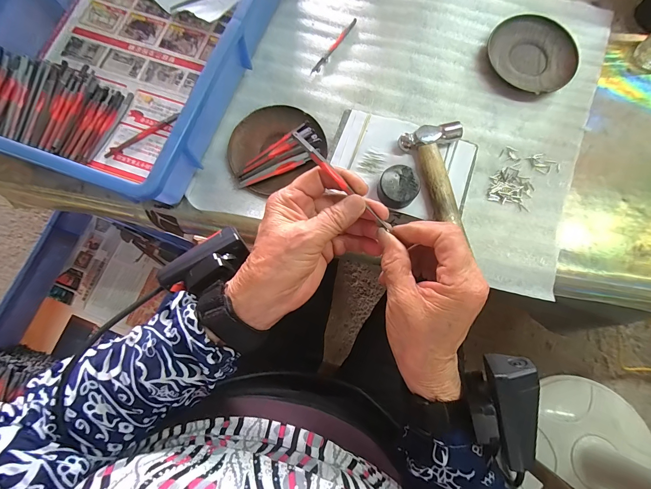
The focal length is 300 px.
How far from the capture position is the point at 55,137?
35.7 cm

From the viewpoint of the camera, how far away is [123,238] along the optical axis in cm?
63.6

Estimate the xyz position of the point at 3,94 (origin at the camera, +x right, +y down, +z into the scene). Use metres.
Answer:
(-0.374, -0.174, 0.352)

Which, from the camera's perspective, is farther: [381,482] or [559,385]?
[559,385]

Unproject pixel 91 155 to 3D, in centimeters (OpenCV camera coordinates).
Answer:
(-28.5, -10.9, 36.9)

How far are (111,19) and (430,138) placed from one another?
1.495ft

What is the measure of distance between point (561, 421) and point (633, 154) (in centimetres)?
72.1

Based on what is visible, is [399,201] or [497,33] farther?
[497,33]

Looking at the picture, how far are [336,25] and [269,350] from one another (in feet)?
1.495

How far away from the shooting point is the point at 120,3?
0.418 m

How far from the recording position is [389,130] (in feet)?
1.036

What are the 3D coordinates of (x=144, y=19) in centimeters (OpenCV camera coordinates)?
(-24.5, -30.6, 41.2)

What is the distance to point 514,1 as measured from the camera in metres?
0.419

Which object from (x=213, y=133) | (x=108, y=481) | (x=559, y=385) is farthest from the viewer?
(x=559, y=385)

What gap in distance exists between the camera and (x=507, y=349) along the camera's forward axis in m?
0.867

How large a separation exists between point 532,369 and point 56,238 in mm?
763

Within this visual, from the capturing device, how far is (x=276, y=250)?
0.211m

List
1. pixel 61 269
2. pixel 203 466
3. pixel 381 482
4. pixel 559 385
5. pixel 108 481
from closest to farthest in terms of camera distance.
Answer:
pixel 108 481, pixel 203 466, pixel 381 482, pixel 61 269, pixel 559 385

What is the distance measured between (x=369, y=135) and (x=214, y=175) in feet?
0.600

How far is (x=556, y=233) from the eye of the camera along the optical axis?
35.9cm

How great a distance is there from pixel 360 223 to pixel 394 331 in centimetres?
8.8

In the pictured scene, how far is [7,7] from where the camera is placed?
342mm

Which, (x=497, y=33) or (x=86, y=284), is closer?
(x=497, y=33)
